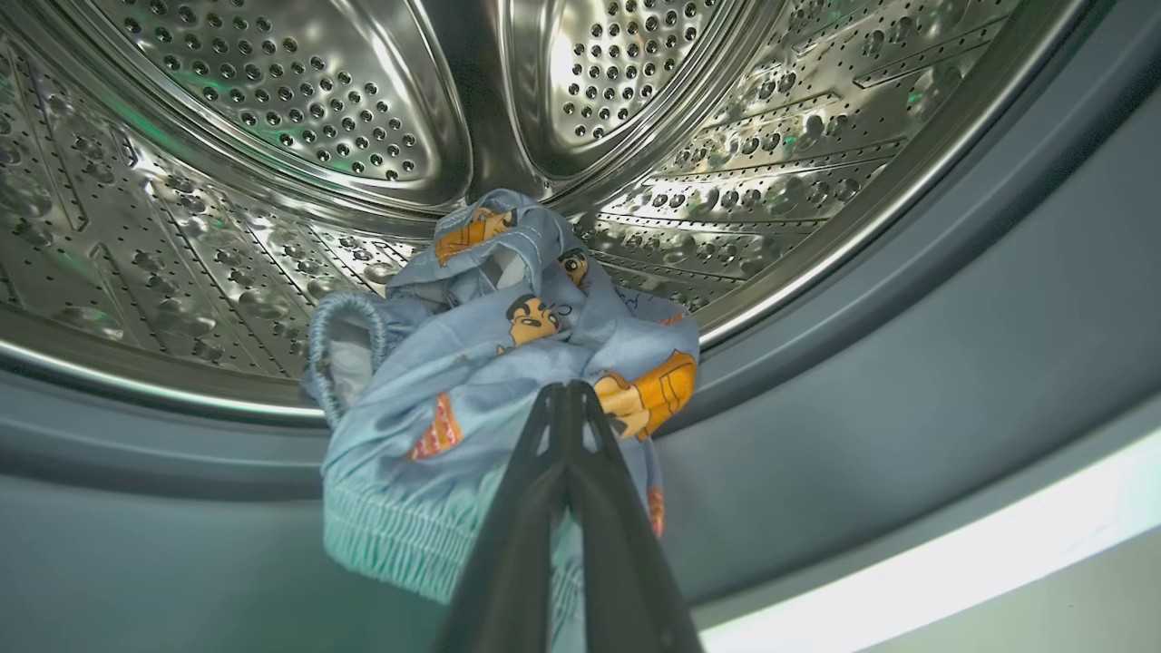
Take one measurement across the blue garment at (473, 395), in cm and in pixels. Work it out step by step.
Actual size ≈ 12.3 cm
Opposite edges: (331, 441), (695, 325)
Apparent size = √((695 − 331)² + (441 − 325)²) = 382 px
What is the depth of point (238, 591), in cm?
10.8
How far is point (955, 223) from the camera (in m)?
0.132
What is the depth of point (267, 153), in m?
0.370
